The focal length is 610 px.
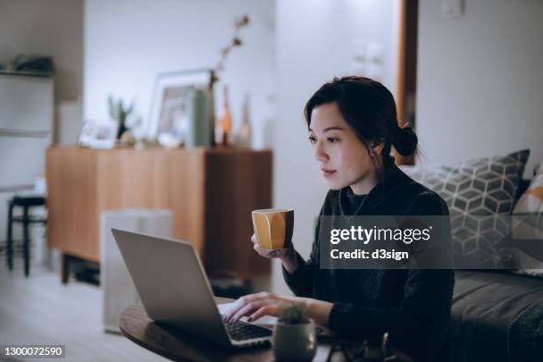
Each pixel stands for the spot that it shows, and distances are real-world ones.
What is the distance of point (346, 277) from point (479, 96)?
1492 mm

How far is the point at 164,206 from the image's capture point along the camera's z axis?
325 centimetres

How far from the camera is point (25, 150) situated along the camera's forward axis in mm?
4345

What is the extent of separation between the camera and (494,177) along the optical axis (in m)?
2.05

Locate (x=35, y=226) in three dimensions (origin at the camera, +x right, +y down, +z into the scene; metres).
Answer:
(-1.76, 0.34, 4.54)

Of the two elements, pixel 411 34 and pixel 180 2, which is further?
pixel 180 2

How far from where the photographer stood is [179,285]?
95 cm

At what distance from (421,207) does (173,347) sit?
491 mm

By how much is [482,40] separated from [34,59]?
3.19 m

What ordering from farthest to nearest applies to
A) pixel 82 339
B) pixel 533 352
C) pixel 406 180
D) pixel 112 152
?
pixel 112 152 → pixel 82 339 → pixel 533 352 → pixel 406 180

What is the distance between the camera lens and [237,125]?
3478 millimetres

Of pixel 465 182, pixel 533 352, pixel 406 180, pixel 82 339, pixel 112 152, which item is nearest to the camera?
pixel 406 180

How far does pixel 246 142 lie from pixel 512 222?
1772 mm

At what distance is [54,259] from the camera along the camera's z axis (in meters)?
4.66

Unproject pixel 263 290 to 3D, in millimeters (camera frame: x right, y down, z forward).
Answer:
(-46, 593, 3318)

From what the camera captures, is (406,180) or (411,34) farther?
(411,34)

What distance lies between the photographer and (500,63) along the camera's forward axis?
91.8 inches

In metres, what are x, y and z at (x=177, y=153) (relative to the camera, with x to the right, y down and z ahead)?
(-0.48, -0.14, 3.14)

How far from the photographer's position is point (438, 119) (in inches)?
100

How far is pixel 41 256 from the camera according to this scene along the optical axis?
458 centimetres

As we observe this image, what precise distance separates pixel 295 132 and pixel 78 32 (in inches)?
96.8

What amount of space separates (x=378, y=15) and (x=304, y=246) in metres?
1.16

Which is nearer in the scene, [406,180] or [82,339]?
[406,180]
